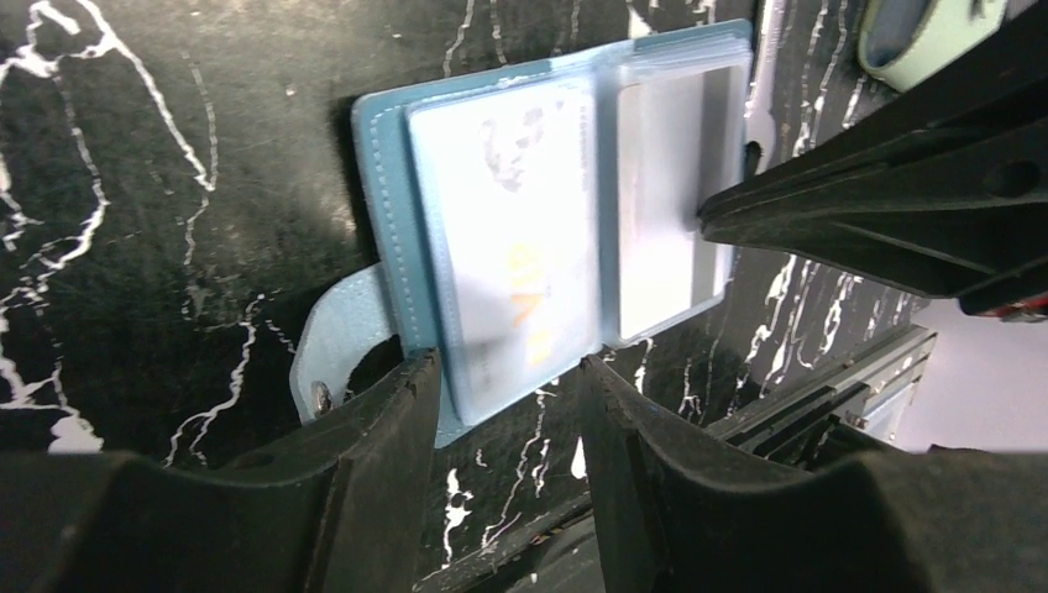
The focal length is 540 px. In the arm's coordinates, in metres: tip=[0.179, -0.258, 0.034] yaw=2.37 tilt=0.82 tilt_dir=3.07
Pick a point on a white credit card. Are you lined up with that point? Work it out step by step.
White credit card: at (503, 142)
Spot straight below the gripper: (484, 352)
Offset right in the image ≈ 0.005 m
Offset up in the image ≈ 0.059 m
Image right, in the arm's axes = (cos(yaw), sin(yaw)) = (cos(2.37), sin(2.37)) = (-0.717, 0.697)
Image up, in the arm's axes = (-sin(yaw), cos(yaw)) = (-0.697, -0.717)
Move = offset right × image right + offset up × image up = 0.005 × (-0.717, 0.697) + 0.059 × (-0.697, -0.717) = (-0.045, -0.039) m
Goal = tip + move = (0.179, -0.258) + (-0.045, -0.039) = (0.134, -0.297) m
Distance to move = √((-0.045)² + (-0.039)²) = 0.060 m
Lined up (within 0.02 m)? 0.060 ≥ 0.02, so no
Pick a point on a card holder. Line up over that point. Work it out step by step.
Card holder: at (544, 166)
Spot straight below the gripper: (484, 352)
Offset right in the image ≈ 0.019 m
Offset up in the image ≈ 0.052 m
Image right, in the arm's axes = (cos(yaw), sin(yaw)) = (cos(2.37), sin(2.37)) = (-0.717, 0.697)
Image up, in the arm's axes = (-sin(yaw), cos(yaw)) = (-0.697, -0.717)
Move = offset right × image right + offset up × image up = 0.019 × (-0.717, 0.697) + 0.052 × (-0.697, -0.717) = (-0.050, -0.024) m
Goal = tip + move = (0.179, -0.258) + (-0.050, -0.024) = (0.129, -0.282) m
Distance to move = √((-0.050)² + (-0.024)²) = 0.055 m
Lined up to begin with (within 0.02 m)? 0.055 ≥ 0.02, so no
